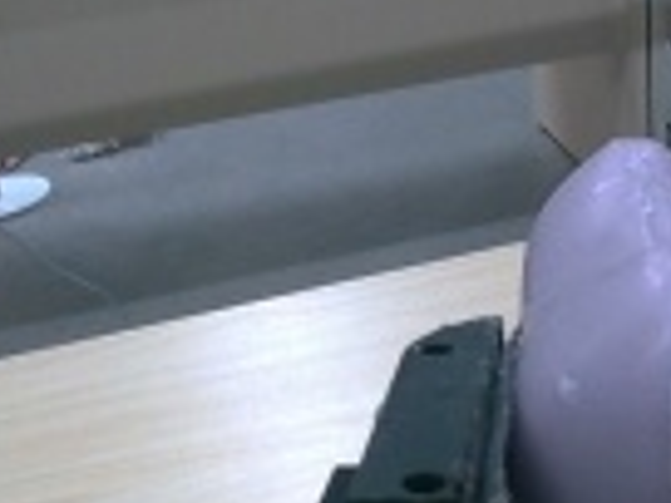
Input: Give me the depth of the spot at pixel 377,234. Measure in metres. Leave out the unit.
Output: 1.94
Input: i need the depth for the spot at pixel 278,61
Measure in metres. Leave out the unit.
Output: 1.52
Input: What's the distance to the spot at pixel 377,32 from the camera position? Measure in metres. Leave out the unit.
Output: 1.52
Input: Which is the closer of the two, the spot at pixel 663,234 or the spot at pixel 17,451?
Output: spot at pixel 663,234
